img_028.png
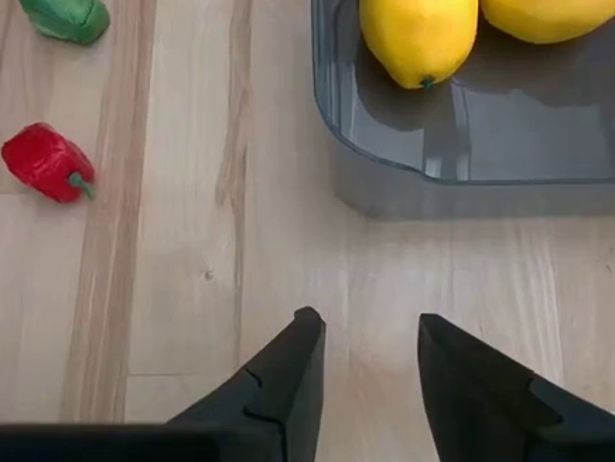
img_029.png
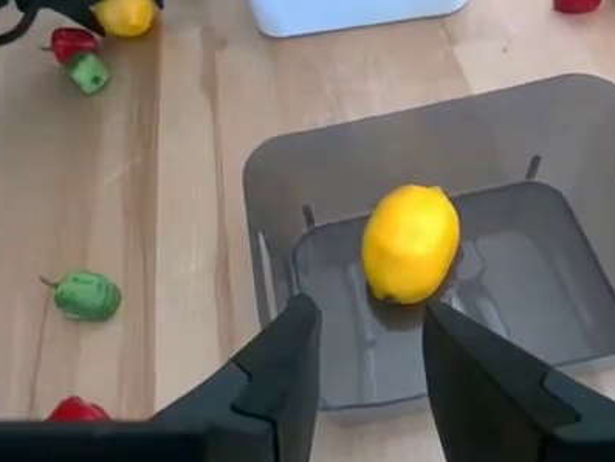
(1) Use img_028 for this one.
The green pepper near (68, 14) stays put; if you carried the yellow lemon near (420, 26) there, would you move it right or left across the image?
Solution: Left.
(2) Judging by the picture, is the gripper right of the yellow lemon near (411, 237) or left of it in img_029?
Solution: Left.
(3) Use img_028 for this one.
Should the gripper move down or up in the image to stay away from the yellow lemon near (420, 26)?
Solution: Down.
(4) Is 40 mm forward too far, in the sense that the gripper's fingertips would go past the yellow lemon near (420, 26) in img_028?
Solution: No.
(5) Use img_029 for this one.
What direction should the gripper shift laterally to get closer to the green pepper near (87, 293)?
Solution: Left.
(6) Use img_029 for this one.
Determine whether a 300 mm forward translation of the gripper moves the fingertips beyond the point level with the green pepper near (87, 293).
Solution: Yes.
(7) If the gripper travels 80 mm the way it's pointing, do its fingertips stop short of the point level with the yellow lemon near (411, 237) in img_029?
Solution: Yes.
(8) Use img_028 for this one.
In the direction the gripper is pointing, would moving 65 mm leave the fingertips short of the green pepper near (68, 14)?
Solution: Yes.
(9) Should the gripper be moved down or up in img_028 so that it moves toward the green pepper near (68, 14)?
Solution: Up.
